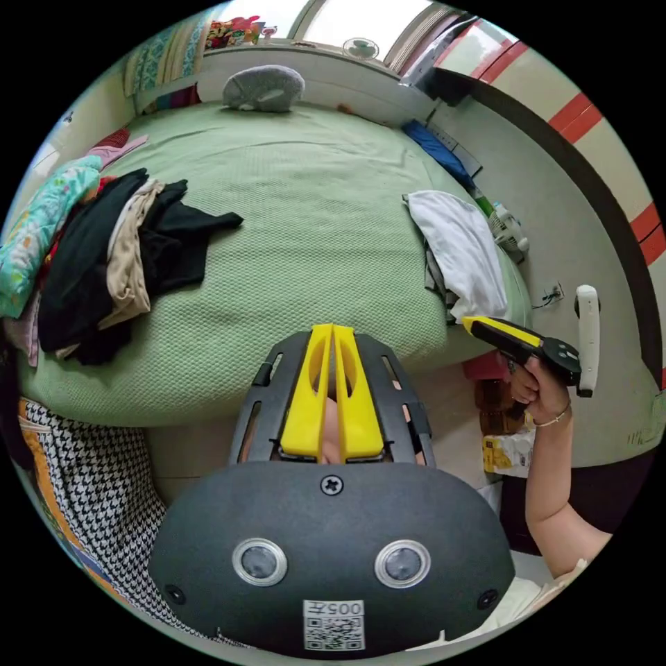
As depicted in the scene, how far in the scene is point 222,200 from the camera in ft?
1.097

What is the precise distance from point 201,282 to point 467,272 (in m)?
0.571

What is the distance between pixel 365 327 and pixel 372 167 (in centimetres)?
65.5

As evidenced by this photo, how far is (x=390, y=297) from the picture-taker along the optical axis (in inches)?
16.04

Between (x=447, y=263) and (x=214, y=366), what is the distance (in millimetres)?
537

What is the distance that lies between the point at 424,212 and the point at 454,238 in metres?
0.117

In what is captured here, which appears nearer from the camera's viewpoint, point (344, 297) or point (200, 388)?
point (200, 388)

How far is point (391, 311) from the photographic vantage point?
15.71 inches

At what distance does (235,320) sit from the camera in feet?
1.004

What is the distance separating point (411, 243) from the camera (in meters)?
0.472

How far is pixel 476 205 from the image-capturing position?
0.901m

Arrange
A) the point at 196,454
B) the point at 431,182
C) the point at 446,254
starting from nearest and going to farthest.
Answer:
the point at 446,254
the point at 196,454
the point at 431,182

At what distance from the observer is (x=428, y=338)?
1.383ft

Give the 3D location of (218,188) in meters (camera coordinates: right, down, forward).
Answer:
(-0.285, -0.364, 0.337)

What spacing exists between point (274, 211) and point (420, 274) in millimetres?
387

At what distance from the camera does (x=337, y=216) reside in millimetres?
430

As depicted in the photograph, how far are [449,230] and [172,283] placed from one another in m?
0.645

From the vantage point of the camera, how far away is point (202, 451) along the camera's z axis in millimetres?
605

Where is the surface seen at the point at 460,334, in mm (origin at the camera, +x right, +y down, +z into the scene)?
(342, -9, 469)

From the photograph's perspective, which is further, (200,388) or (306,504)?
(200,388)

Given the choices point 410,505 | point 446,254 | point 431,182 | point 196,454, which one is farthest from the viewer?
point 431,182

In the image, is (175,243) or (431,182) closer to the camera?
(175,243)

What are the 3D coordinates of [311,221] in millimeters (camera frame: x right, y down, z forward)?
(-55, -267, 400)
